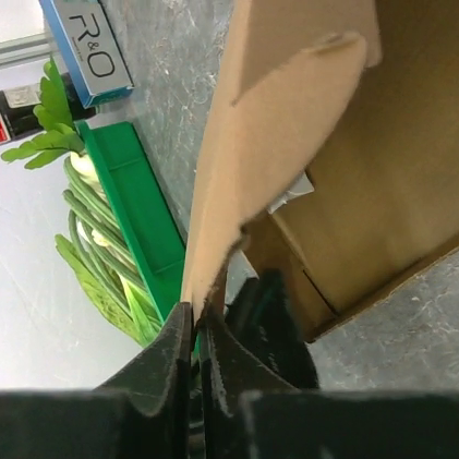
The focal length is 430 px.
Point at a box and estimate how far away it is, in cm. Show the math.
Pixel: (77, 22)
Endpoints: (62, 56), (113, 36)
Size in the image = sqrt((113 - 62)**2 + (56 - 36)**2) = 55 px
Actual size ~ 5.5 cm
Depth = focal length * actual size / size in the image = 430 * 5.5 / 55 = 43.0 cm
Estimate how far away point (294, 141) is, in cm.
10.4
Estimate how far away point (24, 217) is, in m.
0.714
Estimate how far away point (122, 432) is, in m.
0.034
